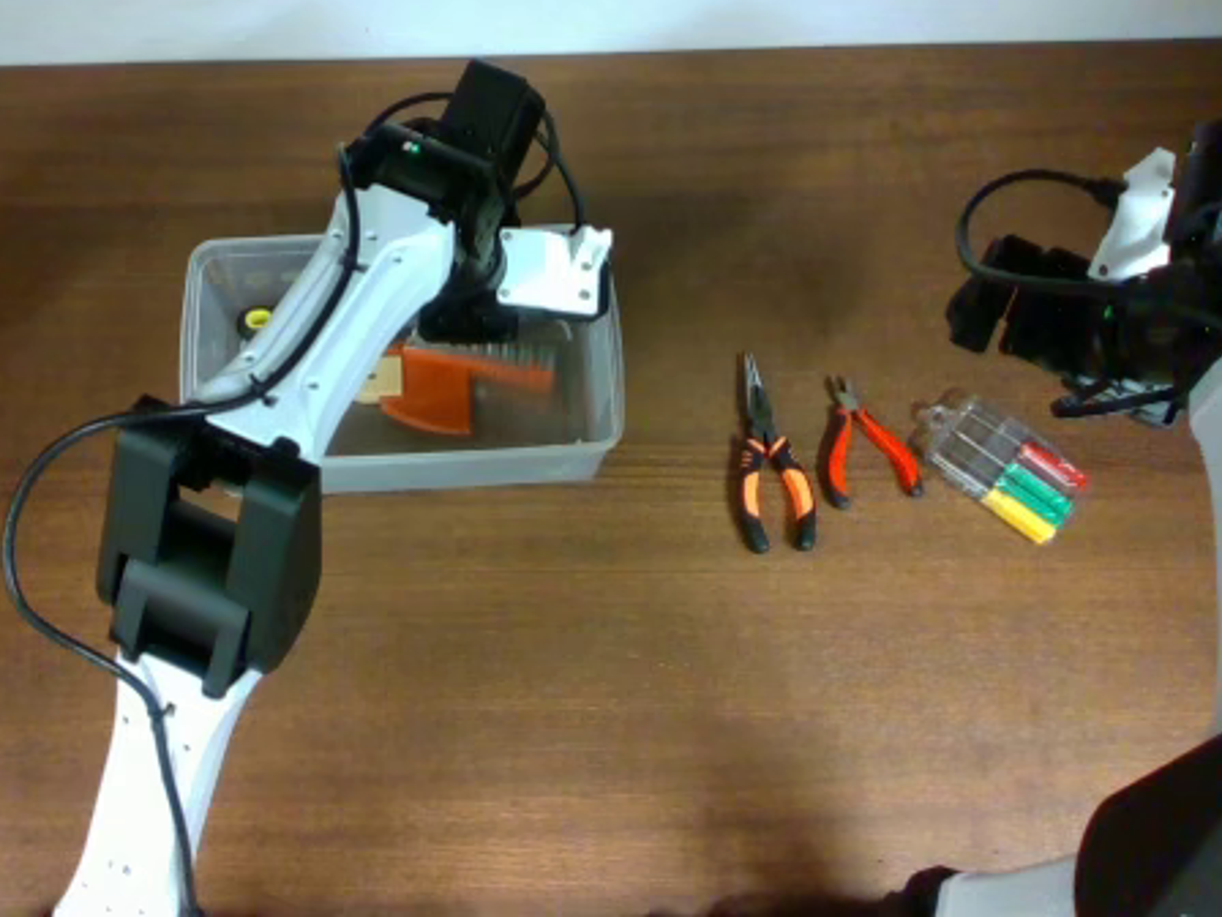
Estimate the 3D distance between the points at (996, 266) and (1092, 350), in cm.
7.6
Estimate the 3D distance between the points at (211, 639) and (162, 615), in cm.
2.7
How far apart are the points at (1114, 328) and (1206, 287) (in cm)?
12.1
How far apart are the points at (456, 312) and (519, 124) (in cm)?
14.5
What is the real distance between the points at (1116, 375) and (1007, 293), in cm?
8.0
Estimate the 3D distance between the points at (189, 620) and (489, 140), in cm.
33.3
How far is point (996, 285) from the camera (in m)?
0.719
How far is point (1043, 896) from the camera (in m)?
0.577
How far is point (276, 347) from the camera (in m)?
0.587
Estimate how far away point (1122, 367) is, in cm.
65.6
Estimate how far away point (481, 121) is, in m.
0.738
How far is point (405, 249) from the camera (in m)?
0.635
